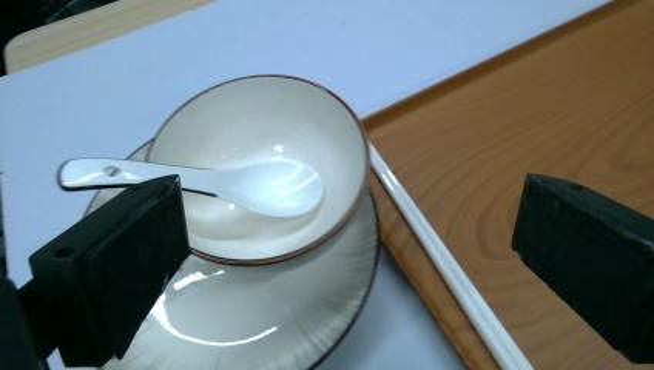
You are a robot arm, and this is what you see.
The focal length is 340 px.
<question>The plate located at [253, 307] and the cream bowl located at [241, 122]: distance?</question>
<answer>114 mm.</answer>
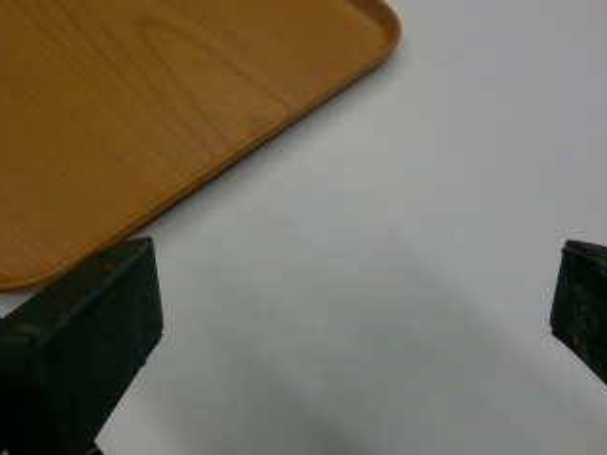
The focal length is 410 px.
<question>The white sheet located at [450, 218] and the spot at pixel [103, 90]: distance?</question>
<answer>189 mm.</answer>
